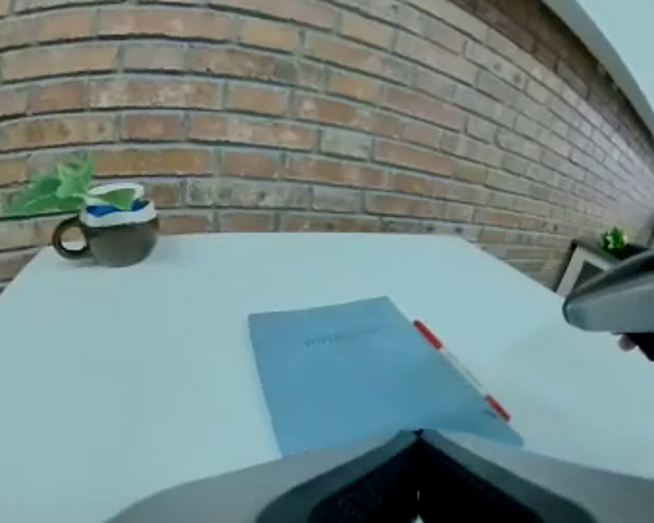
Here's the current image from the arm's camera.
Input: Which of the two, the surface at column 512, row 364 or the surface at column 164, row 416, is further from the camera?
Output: the surface at column 512, row 364
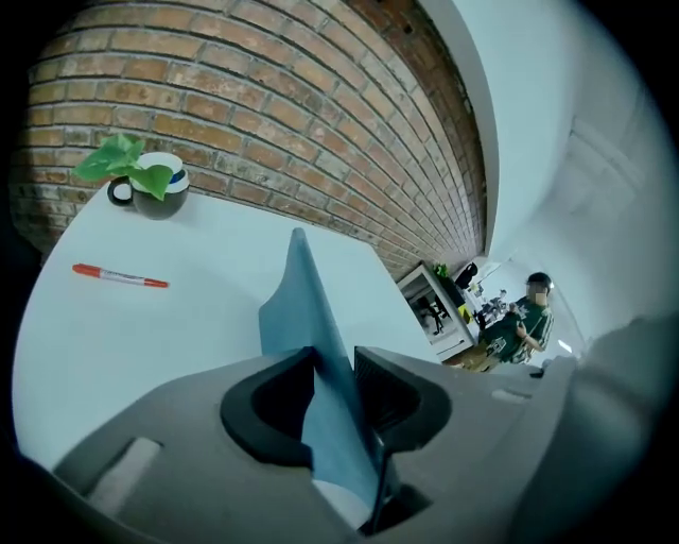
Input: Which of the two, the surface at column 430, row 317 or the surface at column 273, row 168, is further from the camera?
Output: the surface at column 430, row 317
